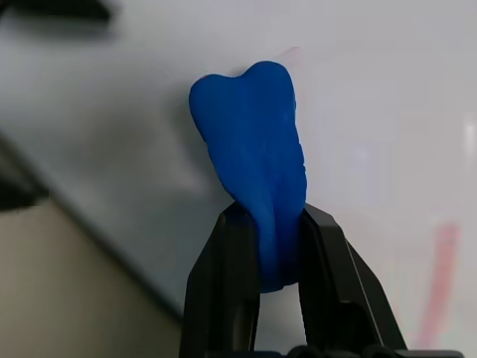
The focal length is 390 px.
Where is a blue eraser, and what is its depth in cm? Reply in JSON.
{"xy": [243, 114], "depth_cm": 11.6}
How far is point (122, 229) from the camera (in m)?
0.164
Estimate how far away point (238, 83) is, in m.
0.118
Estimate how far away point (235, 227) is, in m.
0.102
